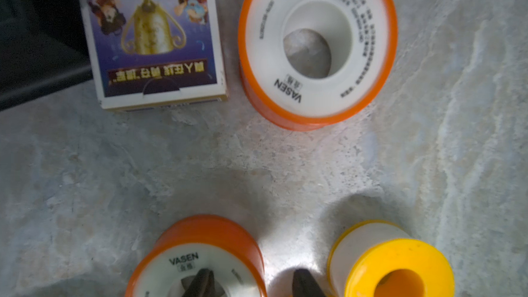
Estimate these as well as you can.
**Is the storage box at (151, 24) to your left, gripper-wise? (yes/no)**
Yes

**Is the orange spool at (356, 9) to your left, gripper-wise? (yes/no)**
No

**Suppose you drive the end effector forward by 0.03 m. Would you still come up short of the orange spool at (356, 9)? (yes/no)**
Yes

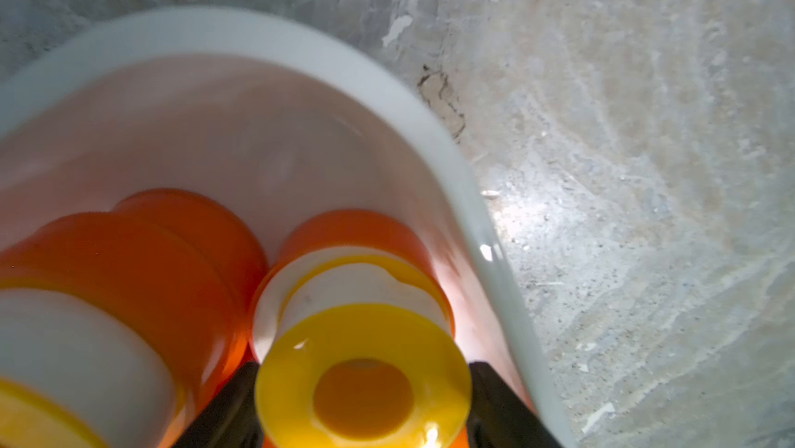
**Is the yellow roll at (25, 438) to your left, gripper-wise? (yes/no)**
Yes

